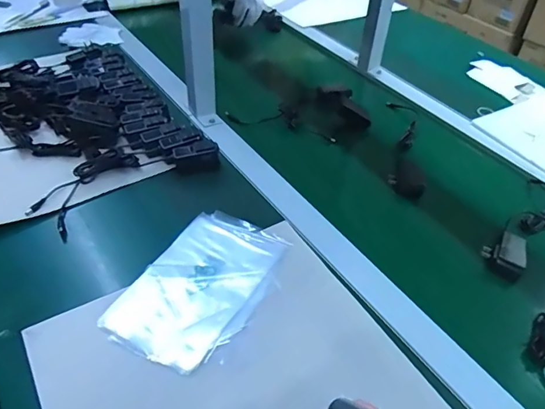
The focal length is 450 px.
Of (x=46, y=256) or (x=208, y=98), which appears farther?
(x=208, y=98)

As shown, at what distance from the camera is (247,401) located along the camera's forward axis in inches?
18.89

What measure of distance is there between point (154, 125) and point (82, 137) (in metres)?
0.113

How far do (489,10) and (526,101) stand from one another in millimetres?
1584

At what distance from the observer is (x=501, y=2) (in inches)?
85.62

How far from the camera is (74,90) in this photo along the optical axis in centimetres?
79.4

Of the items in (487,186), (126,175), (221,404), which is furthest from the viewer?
(487,186)

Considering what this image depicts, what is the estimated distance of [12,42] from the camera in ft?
3.613

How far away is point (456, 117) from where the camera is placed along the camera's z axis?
89.0 centimetres

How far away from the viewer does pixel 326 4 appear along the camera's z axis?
4.841 feet

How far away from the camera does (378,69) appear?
3.442 feet

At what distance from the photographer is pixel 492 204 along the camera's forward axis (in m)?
0.832

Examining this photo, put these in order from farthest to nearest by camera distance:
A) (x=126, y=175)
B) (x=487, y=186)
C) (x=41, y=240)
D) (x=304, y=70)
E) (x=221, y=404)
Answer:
(x=304, y=70) > (x=487, y=186) > (x=126, y=175) > (x=41, y=240) > (x=221, y=404)

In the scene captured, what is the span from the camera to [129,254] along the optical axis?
706 mm

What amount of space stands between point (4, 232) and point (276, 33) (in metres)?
0.919

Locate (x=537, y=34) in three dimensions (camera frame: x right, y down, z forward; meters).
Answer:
(1.290, -0.831, 2.107)

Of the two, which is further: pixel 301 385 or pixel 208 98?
pixel 208 98

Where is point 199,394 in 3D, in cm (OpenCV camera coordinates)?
(-7.7, 20.3, 48.4)

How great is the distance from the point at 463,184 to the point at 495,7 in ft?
6.030

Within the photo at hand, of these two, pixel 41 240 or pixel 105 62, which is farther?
pixel 105 62

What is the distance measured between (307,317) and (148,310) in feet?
0.628

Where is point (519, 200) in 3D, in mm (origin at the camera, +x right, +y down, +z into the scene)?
(458, -7, 804)

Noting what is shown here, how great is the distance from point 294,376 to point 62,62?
793 mm
